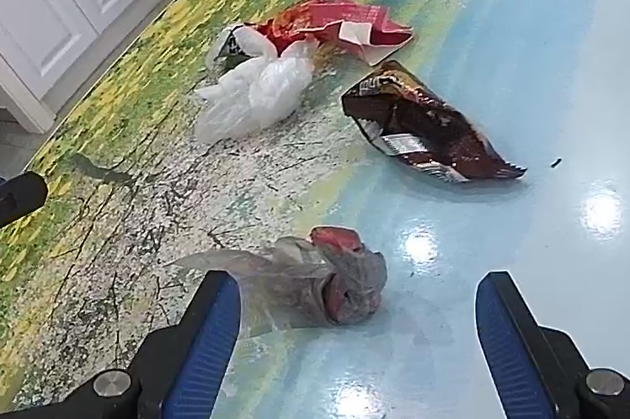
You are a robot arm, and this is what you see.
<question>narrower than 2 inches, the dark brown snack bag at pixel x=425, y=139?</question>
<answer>Yes</answer>
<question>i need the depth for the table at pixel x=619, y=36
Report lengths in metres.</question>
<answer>0.27 metres, roughly.</answer>
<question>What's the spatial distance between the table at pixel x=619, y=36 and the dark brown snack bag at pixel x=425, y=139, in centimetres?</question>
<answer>It's about 14 centimetres.</answer>
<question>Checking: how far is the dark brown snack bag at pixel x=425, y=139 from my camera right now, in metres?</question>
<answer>Close to 0.25 metres.</answer>
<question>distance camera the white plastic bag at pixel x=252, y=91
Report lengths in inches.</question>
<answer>That's 13 inches.</answer>
